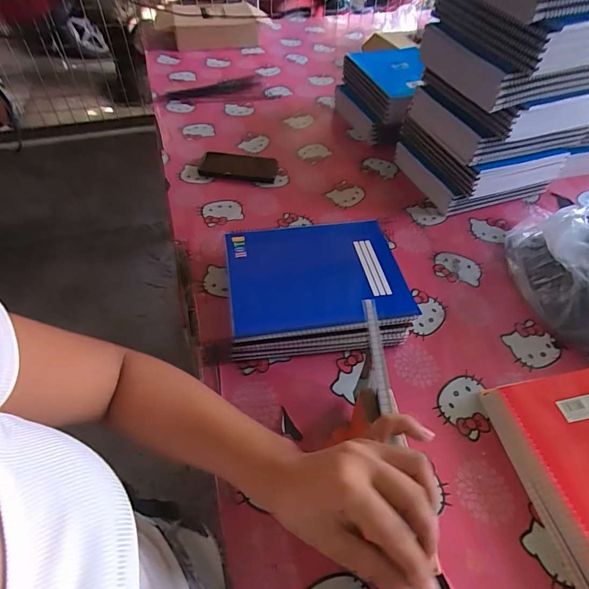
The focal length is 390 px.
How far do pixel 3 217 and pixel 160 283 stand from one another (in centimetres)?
78.3

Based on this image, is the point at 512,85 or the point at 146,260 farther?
the point at 146,260

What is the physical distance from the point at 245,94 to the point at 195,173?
381mm

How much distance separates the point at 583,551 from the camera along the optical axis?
409mm

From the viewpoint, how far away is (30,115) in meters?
1.540

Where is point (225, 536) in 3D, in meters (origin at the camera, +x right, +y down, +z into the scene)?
(-0.073, 0.259, 0.419)

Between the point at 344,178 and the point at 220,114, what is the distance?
16.64 inches

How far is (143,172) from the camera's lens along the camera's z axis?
165.6 cm

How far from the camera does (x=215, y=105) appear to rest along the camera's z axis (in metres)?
1.050

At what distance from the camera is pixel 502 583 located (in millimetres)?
400

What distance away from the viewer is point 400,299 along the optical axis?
1.804 ft

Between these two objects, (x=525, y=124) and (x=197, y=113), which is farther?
(x=197, y=113)

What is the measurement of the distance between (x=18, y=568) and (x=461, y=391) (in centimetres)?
50.6

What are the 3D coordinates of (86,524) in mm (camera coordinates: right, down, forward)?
(-106, 117, 198)

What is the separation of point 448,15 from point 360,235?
1.307 feet

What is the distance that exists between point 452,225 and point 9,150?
1.707m

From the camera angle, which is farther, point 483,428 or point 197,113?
point 197,113

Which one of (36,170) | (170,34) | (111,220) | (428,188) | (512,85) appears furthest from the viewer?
(111,220)

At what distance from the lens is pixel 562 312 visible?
0.579 metres

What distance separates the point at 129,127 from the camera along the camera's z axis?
167.2cm

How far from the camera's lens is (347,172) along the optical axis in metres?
0.868

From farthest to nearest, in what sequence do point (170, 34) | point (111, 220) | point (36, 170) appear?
point (111, 220), point (36, 170), point (170, 34)

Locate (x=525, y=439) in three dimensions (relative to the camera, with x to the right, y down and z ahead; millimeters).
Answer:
(283, 178, 478)
